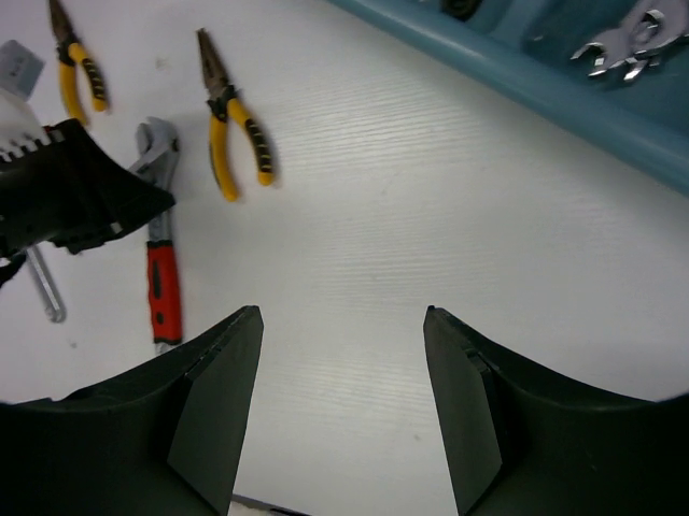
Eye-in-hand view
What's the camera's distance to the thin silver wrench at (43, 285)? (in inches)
21 inches.
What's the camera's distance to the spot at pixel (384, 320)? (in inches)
13 inches.
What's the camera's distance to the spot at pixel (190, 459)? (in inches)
3 inches.
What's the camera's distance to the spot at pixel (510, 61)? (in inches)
8 inches.
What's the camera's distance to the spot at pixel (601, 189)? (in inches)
10 inches.
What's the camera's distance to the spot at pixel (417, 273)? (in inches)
13 inches.
